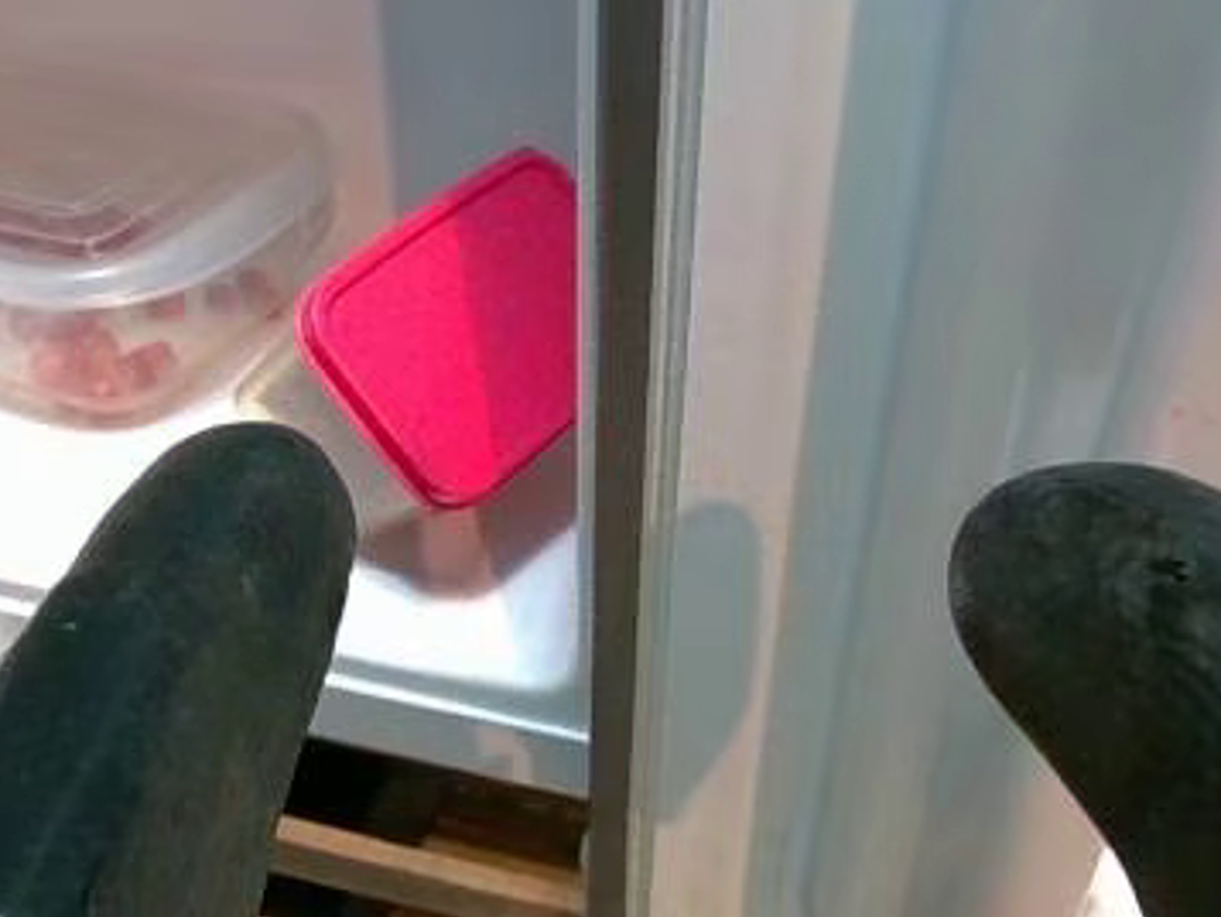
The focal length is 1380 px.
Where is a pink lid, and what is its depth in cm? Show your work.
Location: (442, 330)
Endpoints: (405, 219), (555, 435)
Size in pixels = √((555 − 405)² + (435 − 219)²) = 263 px
Real size ≈ 6.1 cm
Distance = focal length × real size ÷ size in pixels = 1380 × 6.1 ÷ 263 = 32.0 cm
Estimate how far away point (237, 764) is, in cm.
7.4
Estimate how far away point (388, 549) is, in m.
0.346
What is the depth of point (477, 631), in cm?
32.5
